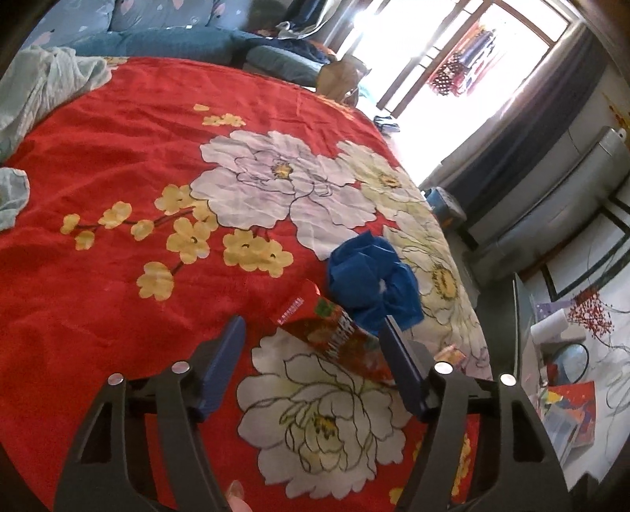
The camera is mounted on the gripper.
**camera to the spot at pixel (299, 79) distance pls
Give it in metres. Format: JSON**
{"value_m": 1.201}

**Say how far the spot at pixel (299, 79) is from the spot at pixel (441, 148). Give it in metres. Format: JSON**
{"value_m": 1.567}

**Let me check the distance from the spot at pixel (133, 341) to the spot at pixel (454, 314). Give it in metres. Format: JSON**
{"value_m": 0.248}

**In this picture, how far from the camera is the spot at pixel (181, 254), in metres? Format: JSON**
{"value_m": 0.121}

**Which is closer to the camera if you compare the spot at pixel (441, 148) and the spot at pixel (128, 373)? Format: JSON**
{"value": "spot at pixel (128, 373)"}

**How far back from the lens is the spot at pixel (487, 265), in metres? Format: JSON**
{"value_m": 1.480}

